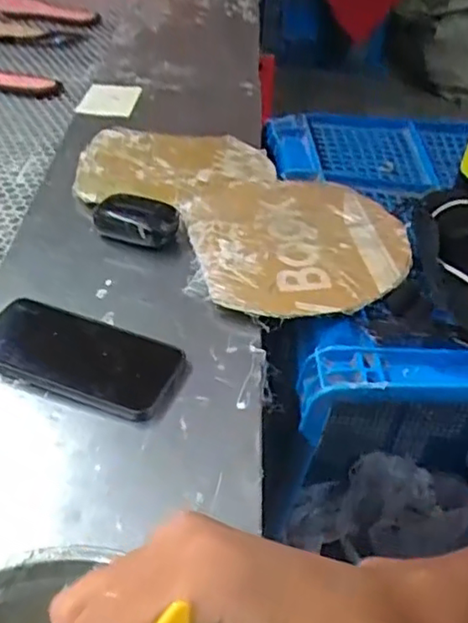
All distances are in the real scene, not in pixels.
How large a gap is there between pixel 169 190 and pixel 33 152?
22.0 cm

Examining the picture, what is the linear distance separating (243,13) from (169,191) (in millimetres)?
638

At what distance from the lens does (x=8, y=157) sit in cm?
78.6

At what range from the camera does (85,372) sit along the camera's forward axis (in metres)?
0.471

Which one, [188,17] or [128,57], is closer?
[128,57]

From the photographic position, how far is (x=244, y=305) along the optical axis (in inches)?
20.95

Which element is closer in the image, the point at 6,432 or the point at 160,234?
the point at 6,432

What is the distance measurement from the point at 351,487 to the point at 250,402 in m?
0.854

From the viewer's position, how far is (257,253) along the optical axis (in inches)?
23.22

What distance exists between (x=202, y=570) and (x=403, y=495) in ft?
3.794

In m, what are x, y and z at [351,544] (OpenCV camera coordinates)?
(0.227, 0.447, 1.154)

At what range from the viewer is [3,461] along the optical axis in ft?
1.392

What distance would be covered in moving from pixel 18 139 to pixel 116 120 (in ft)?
0.430

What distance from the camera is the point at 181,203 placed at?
0.671 metres

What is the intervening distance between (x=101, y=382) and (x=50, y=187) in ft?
1.012

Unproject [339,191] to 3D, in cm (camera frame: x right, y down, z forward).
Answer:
(10.9, -12.2, 66.7)

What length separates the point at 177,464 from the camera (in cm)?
42.2

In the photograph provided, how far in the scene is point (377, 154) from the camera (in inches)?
31.68

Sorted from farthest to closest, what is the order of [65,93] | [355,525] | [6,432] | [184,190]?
[355,525] > [65,93] > [184,190] > [6,432]

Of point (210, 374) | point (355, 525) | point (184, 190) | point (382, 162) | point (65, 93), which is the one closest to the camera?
point (210, 374)

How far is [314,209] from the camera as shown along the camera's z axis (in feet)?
2.127

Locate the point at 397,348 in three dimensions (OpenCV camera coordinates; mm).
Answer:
(135, 31, 518)

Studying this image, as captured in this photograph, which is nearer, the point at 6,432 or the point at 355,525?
the point at 6,432
